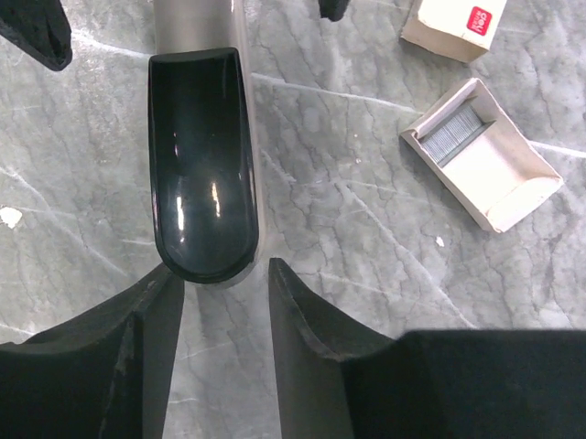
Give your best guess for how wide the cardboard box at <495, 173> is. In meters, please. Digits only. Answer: 0.033
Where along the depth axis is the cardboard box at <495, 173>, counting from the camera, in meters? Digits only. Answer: 0.157
